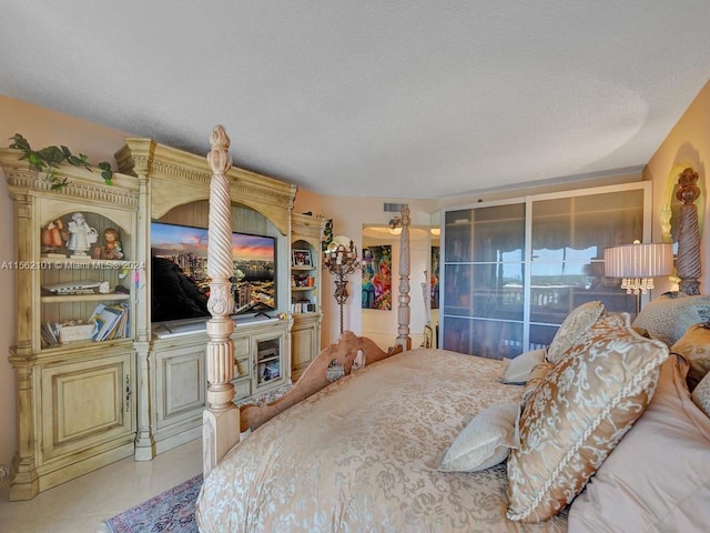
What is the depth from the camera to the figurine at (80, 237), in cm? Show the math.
Edge pixels: (81, 212), (81, 257)
True size parallel to the image plane ≈ 30.9 cm
Size in the image = 257 − 212 = 45 px
Focal length ≈ 320 px
Distance from the camera = focal length × true size / size in the image = 320 × 30.9 / 45 = 219.7 cm
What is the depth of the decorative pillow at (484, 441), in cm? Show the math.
Edge pixels: (520, 401), (455, 472)
True size parallel to the image plane ≈ 30.7 cm
Size in the image = √((520 − 455)² + (472 − 401)²) = 96 px
Distance from the camera = focal length × true size / size in the image = 320 × 30.7 / 96 = 102.3 cm
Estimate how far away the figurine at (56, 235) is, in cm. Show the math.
Edge pixels: (57, 218), (57, 254)
True size parallel to the image plane ≈ 23.3 cm
Size in the image = 254 − 218 = 36 px
Distance from the camera = focal length × true size / size in the image = 320 × 23.3 / 36 = 207.1 cm
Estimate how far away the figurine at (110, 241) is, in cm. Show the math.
Edge pixels: (108, 227), (108, 259)
True size parallel to the image plane ≈ 23.9 cm
Size in the image = 259 − 227 = 32 px
Distance from the camera = focal length × true size / size in the image = 320 × 23.9 / 32 = 239.0 cm
